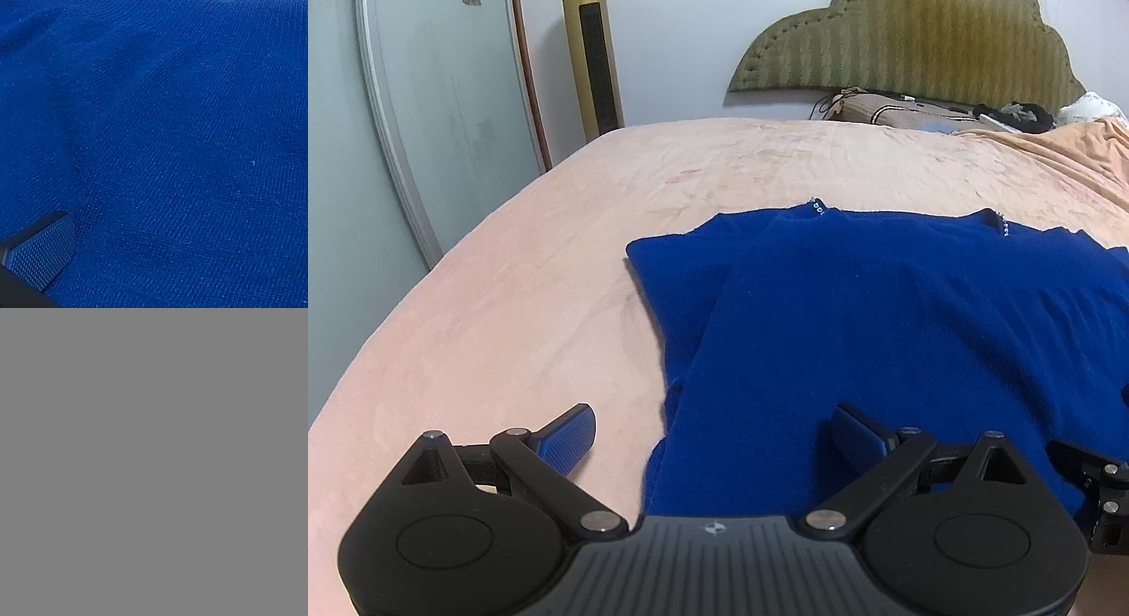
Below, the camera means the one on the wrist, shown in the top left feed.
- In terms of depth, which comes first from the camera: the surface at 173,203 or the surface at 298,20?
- the surface at 173,203
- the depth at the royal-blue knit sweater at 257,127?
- about 6.5 inches
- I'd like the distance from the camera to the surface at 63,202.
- about 6.1 inches
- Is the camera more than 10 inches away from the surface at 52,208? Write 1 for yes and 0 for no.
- 0
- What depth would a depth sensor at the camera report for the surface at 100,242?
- about 5.6 inches
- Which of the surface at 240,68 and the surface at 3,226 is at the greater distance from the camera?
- the surface at 240,68
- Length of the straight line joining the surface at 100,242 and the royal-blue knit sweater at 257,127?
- about 2.9 inches
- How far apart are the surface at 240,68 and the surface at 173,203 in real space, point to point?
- about 2.9 inches
